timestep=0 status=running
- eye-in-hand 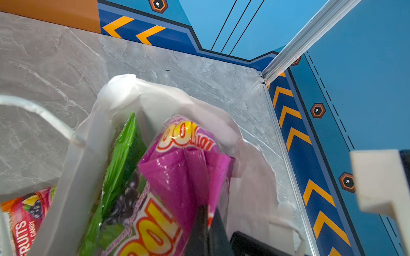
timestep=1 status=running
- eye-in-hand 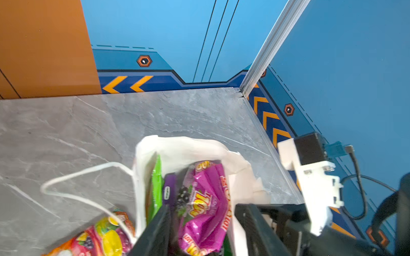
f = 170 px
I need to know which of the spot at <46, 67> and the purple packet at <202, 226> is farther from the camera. The spot at <46, 67>.
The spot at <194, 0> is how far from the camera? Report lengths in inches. 17.4 inches.
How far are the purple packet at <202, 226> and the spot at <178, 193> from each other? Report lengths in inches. 2.4 inches.
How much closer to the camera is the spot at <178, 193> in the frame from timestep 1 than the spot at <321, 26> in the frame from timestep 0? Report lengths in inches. 7.7 inches.
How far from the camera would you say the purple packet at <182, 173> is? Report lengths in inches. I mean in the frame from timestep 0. 3.9 inches.
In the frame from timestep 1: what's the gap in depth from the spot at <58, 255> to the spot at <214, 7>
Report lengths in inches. 5.7 inches.
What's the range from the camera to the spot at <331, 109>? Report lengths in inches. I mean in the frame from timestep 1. 19.8 inches.
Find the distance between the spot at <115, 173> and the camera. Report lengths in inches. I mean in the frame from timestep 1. 17.7 inches.
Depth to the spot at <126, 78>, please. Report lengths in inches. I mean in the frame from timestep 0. 5.6 inches.
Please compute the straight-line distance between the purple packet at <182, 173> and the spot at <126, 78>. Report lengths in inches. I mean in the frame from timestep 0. 3.7 inches.
